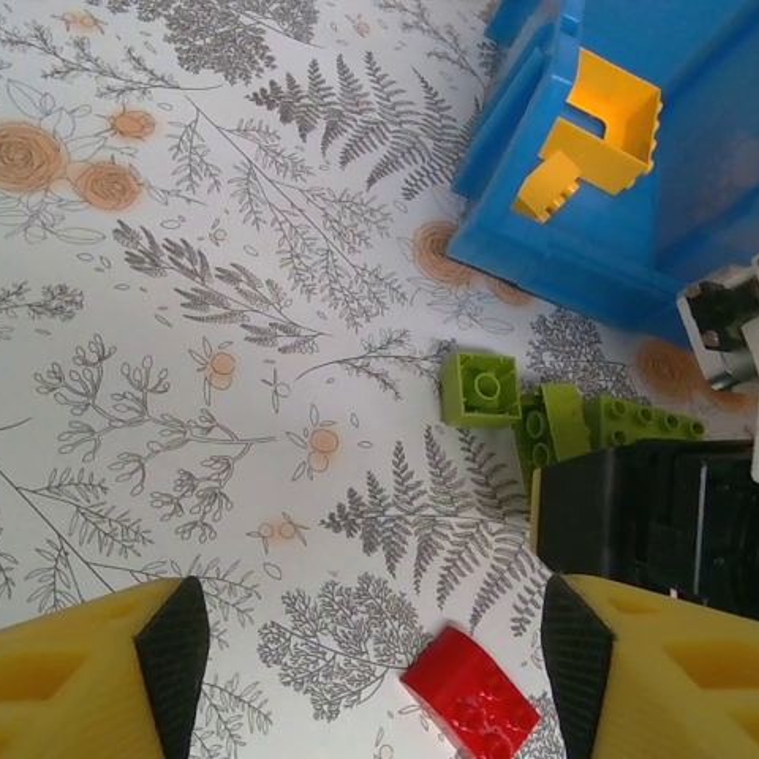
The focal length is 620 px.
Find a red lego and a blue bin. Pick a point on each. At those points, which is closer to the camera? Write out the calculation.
Red lego: pixel (472, 699), depth: about 24.5 cm
Blue bin: pixel (748, 173), depth: about 32.6 cm
Depths: 24.5 < 32.6
Closer: red lego
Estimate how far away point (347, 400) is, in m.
0.293
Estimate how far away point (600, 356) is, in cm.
34.7
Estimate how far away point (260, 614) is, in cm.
25.0
